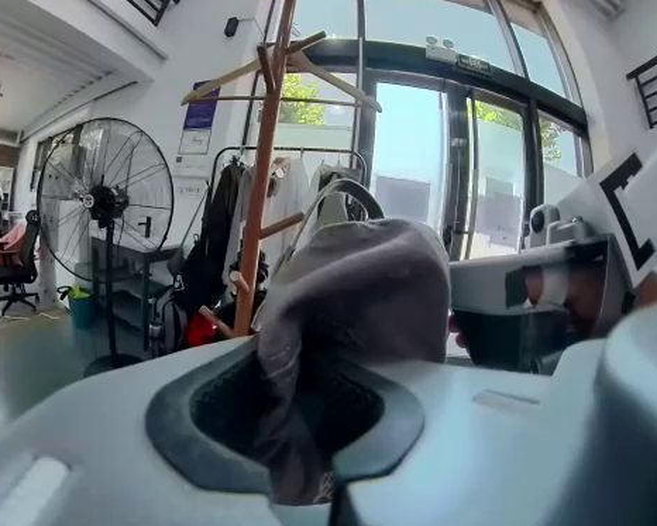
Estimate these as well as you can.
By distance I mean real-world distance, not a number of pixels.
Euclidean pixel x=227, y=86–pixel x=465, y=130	1.923 meters
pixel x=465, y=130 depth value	1.458 meters
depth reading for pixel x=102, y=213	0.583 meters
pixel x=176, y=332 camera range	1.165 meters
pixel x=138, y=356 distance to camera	1.009 meters
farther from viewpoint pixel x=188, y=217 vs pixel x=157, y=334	pixel x=188, y=217
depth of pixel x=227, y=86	1.158 meters
